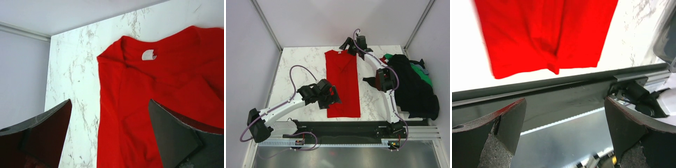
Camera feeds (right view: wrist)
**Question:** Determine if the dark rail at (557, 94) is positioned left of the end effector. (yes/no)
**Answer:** yes

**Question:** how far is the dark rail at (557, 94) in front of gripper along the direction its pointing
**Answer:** about 0.115 metres

